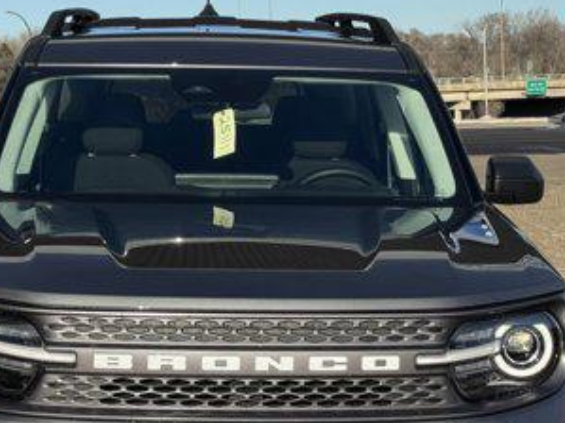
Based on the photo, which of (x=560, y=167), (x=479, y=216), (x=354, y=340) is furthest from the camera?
(x=560, y=167)

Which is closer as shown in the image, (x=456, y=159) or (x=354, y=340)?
(x=354, y=340)

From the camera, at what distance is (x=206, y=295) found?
127 inches

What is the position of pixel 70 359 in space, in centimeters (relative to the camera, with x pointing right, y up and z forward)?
(-50, -35, 318)

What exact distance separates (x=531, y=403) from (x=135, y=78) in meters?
1.97

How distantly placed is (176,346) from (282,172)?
1395 mm

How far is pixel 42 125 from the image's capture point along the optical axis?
180 inches

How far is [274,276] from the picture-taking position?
3320mm

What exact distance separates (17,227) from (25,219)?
10 cm

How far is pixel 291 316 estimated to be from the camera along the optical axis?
321cm

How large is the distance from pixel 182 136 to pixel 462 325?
62.2 inches

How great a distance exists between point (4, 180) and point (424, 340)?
1687 mm

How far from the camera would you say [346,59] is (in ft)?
15.5

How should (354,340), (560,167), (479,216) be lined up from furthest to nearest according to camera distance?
(560,167) → (479,216) → (354,340)

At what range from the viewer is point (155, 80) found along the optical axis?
15.4ft

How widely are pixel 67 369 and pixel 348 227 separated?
1019mm

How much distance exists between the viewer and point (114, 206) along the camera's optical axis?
4110mm

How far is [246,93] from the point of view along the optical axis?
463 cm

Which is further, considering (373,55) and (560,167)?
(560,167)

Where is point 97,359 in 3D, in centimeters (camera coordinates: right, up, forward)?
(-43, -35, 318)

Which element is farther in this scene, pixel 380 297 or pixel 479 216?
pixel 479 216

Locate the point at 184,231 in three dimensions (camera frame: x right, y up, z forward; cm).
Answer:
(-27, -5, 377)

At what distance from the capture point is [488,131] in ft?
148
